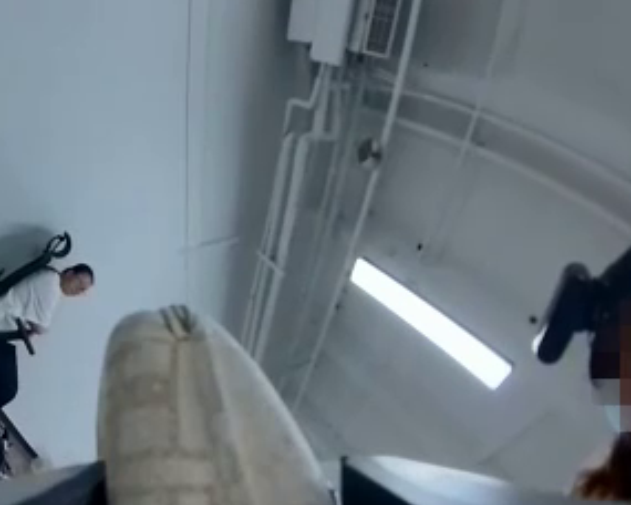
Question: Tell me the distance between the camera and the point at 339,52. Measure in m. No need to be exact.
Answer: 2.0

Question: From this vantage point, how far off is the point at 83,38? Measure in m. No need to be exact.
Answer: 1.4

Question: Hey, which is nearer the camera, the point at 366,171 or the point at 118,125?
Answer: point at 118,125

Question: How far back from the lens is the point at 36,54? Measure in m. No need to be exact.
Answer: 1.3

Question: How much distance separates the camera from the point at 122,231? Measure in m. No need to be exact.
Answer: 2.1

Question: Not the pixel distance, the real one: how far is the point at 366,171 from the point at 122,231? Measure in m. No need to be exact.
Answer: 2.0

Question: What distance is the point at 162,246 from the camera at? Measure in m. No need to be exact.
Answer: 2.4

